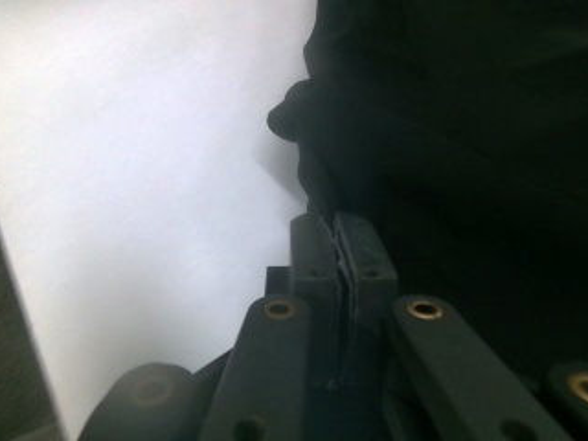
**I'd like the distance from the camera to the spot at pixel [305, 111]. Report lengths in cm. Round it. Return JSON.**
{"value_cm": 13}

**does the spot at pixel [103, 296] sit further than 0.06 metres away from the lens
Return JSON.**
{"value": true}

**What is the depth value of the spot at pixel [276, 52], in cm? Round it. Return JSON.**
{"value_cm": 16}

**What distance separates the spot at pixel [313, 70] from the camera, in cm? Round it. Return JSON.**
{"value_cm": 15}

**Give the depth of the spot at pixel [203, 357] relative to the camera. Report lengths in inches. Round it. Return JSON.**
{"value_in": 4}

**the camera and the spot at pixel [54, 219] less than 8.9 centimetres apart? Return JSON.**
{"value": false}

